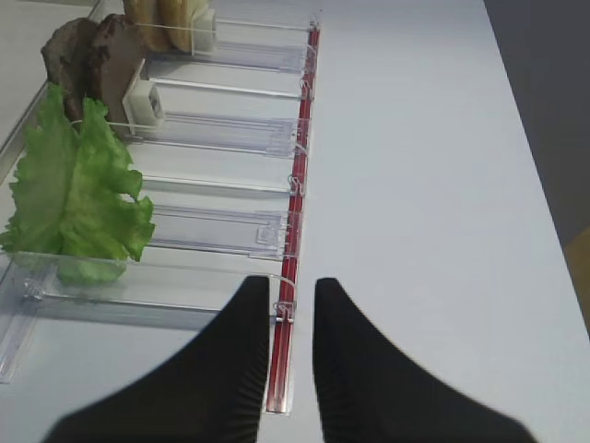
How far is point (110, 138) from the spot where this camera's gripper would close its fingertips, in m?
0.202

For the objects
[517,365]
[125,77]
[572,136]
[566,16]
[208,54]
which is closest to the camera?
[517,365]

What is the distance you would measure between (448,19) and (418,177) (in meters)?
0.251

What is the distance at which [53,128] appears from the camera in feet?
0.876

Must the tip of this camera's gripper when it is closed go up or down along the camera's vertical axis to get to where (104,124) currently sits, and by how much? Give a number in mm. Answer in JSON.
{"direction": "up", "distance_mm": 76}

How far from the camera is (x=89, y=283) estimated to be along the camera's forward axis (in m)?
0.301

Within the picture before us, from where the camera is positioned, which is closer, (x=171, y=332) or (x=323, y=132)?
(x=171, y=332)

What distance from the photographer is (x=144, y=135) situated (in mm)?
388

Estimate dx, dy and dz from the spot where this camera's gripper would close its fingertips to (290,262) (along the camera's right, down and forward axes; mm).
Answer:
(-4, 14, 197)

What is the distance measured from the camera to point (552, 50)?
0.764m

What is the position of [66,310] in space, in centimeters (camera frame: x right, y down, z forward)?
(-15.2, 6.8, 30.0)

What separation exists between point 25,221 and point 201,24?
0.256 meters

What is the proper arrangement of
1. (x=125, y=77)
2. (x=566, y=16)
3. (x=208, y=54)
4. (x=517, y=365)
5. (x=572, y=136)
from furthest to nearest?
1. (x=572, y=136)
2. (x=566, y=16)
3. (x=208, y=54)
4. (x=125, y=77)
5. (x=517, y=365)

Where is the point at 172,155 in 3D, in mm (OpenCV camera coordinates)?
(-105, -44, 380)

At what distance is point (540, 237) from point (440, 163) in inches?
3.81

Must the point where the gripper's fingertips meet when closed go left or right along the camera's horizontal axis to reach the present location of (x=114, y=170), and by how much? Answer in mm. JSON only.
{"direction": "left", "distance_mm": 110}

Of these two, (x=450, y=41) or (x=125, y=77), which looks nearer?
(x=125, y=77)

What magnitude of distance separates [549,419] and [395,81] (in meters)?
0.314

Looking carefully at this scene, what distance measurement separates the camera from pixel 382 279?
1.058ft

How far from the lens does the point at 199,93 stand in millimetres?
428

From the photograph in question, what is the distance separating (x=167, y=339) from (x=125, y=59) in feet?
0.704

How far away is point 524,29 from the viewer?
29.42 inches

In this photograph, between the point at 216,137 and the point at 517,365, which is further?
the point at 216,137

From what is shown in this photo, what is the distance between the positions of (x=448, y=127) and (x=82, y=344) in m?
0.342

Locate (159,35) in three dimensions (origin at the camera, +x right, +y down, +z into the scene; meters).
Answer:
(-0.130, -0.162, 0.427)

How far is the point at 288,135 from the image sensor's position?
40.0 centimetres

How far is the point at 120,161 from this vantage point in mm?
274
